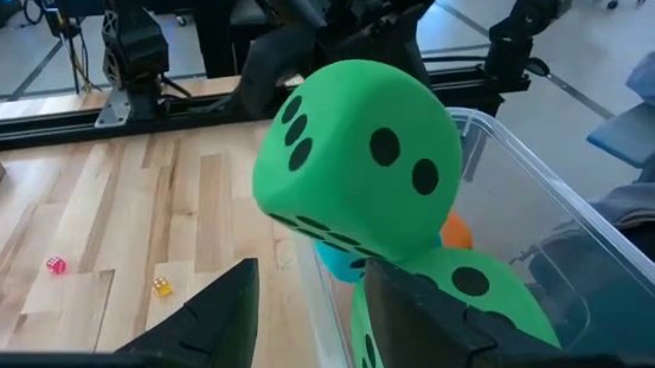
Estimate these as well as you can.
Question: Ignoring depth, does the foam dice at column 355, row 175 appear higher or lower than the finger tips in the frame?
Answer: higher

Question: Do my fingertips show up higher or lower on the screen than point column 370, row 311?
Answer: higher

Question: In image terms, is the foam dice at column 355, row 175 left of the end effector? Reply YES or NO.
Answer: NO

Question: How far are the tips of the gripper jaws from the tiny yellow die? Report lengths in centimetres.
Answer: 31.9 centimeters

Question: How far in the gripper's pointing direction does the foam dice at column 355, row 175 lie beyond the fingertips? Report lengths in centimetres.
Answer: 5.8 centimeters

